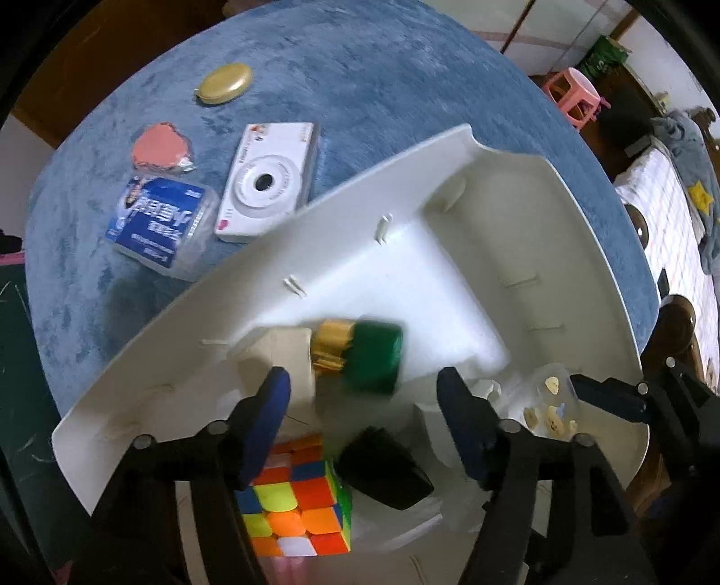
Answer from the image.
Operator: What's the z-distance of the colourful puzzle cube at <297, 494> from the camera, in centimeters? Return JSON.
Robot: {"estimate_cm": 10.3}
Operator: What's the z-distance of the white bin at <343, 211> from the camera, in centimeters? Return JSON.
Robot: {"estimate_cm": 10.2}
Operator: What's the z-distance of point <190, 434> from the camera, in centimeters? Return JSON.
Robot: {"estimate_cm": 15.1}
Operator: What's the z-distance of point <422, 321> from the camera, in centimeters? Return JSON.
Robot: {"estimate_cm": 17.0}
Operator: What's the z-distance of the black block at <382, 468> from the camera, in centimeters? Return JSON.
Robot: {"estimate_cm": 13.7}
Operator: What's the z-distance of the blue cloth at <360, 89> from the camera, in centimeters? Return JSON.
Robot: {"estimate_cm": 18.6}
